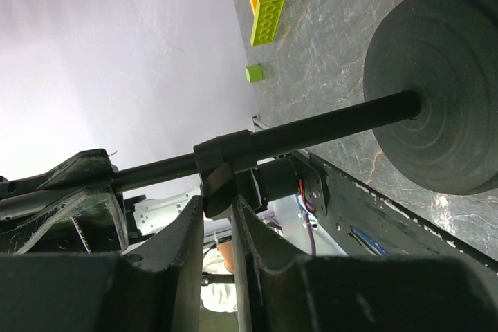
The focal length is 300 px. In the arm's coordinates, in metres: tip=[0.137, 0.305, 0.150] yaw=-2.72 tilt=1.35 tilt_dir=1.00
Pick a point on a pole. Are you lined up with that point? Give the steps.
Pole: pixel (316, 132)
Where the gripper would land if lowered vertically: (456, 134)
Gap right in the image ≈ -0.021 m
Gap up in the image ≈ -0.006 m
Image right, in the arm's axes = (cos(yaw), sin(yaw)) = (cos(-2.72), sin(-2.72)) = (-0.912, -0.409)
Image up, in the arm's axes = (-sin(yaw), cos(yaw)) = (0.409, -0.912)
Move = gap right × image right + gap up × image up = -0.021 × (-0.912, -0.409) + (-0.006) × (0.409, -0.912) = (0.017, 0.014) m
Goal = tip + move = (0.137, 0.305) + (0.017, 0.014) = (0.154, 0.319) m
Length of the move = √(0.017² + 0.014²) = 0.022 m
Lined up (within 0.02 m)? 0.022 ≥ 0.02, so no
